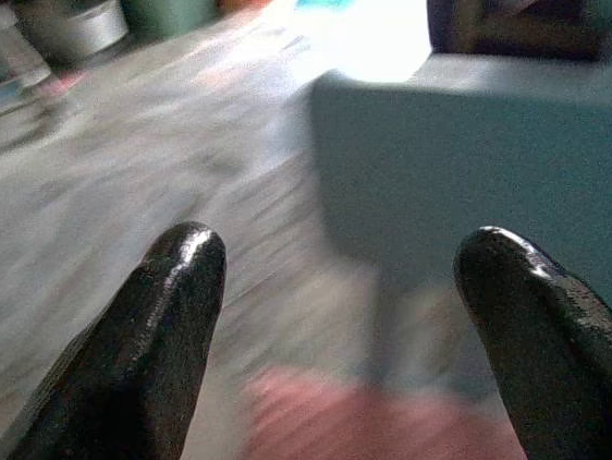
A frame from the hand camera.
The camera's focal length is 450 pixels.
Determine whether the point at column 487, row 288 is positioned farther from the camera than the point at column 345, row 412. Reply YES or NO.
NO.
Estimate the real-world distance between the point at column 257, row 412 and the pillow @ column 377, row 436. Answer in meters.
0.129 metres.
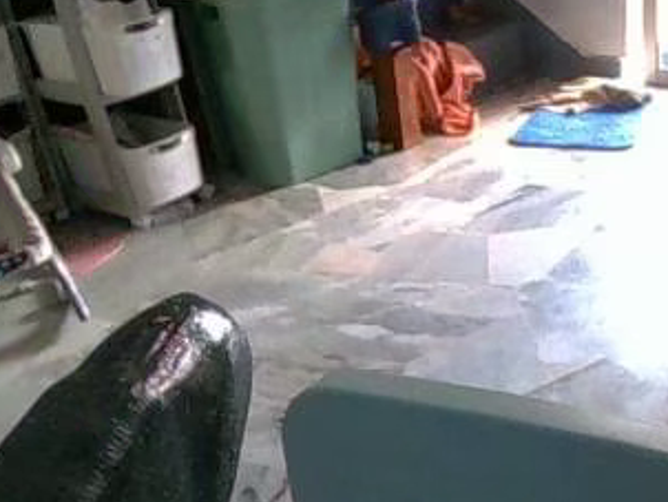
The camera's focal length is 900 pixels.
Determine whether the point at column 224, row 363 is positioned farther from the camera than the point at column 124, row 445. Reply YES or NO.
YES.
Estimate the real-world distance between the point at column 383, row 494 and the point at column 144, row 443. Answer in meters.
0.405 metres.
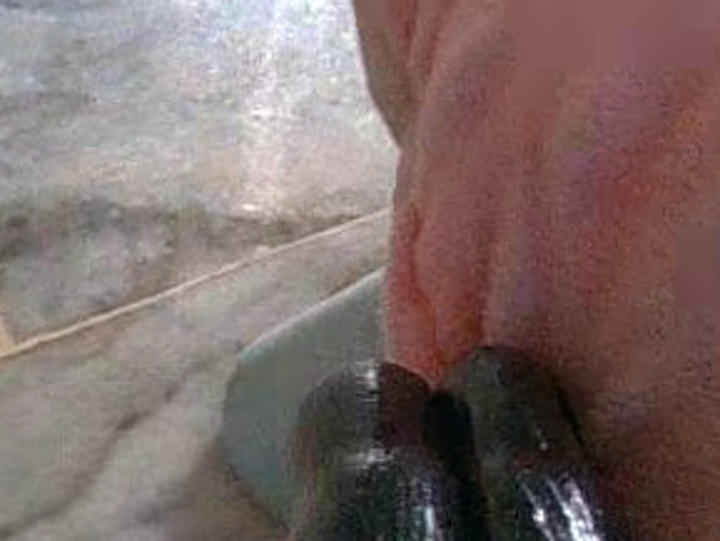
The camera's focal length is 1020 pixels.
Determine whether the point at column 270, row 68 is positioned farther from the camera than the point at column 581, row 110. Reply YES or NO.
YES.
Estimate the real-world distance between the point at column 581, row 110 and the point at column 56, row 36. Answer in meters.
0.422 metres.
